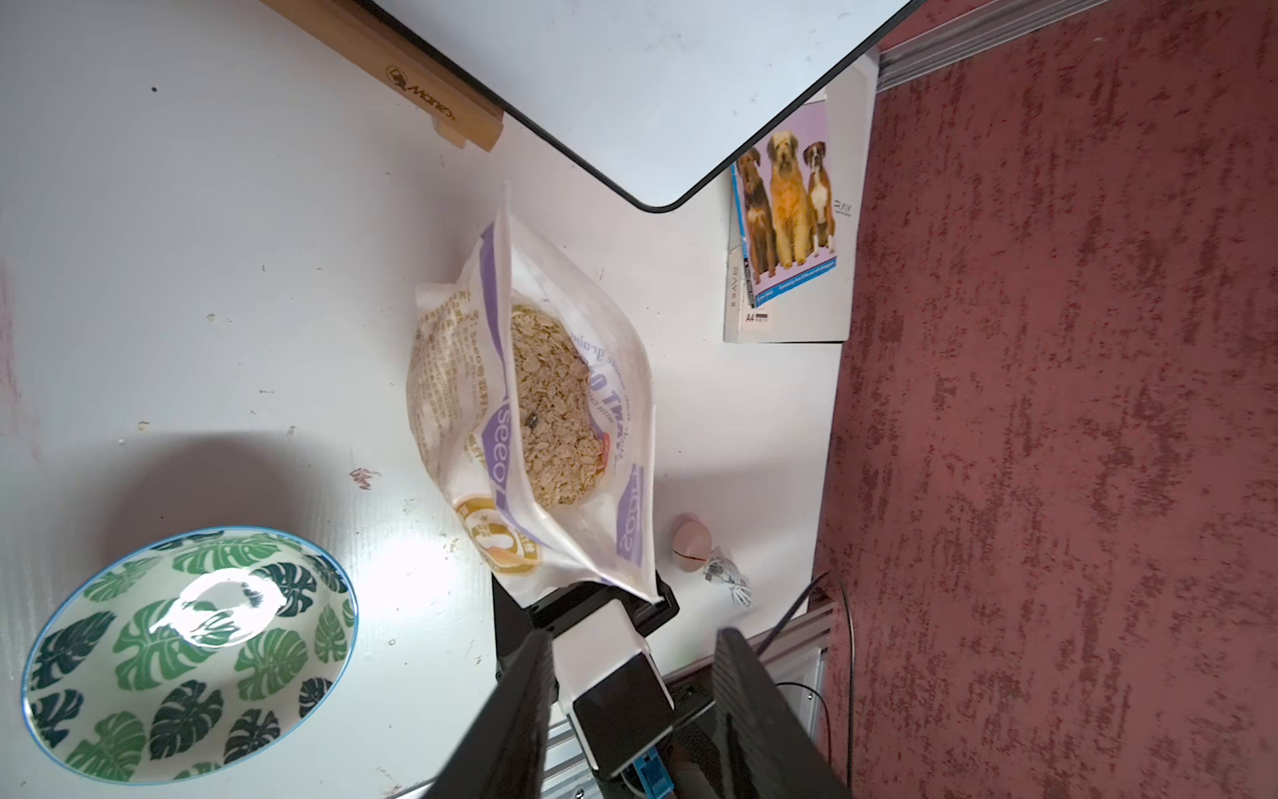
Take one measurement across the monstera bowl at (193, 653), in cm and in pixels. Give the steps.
Real span: about 11.7 cm
Edge pixels: (141, 551), (237, 761)
Span in pixels = sqrt((237 - 141)^2 + (761 - 551)^2) = 231 px
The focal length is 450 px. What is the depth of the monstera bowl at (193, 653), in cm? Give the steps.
Depth = focal length * real span / span in pixels = 450 * 11.7 / 231 = 22.8 cm
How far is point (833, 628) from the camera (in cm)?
69.5
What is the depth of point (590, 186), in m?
0.37
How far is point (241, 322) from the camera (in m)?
0.25
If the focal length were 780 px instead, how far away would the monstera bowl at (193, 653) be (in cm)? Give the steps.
Depth = focal length * real span / span in pixels = 780 * 11.7 / 231 = 39.5 cm
